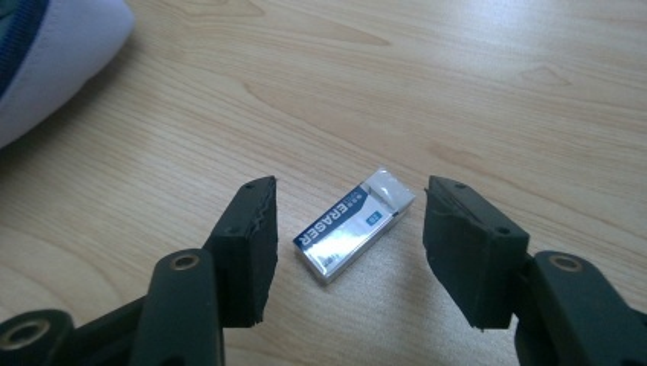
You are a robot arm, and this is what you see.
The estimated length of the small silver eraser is 4.3 centimetres.
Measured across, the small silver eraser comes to 1.8 centimetres.
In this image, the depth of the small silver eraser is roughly 11.2 centimetres.
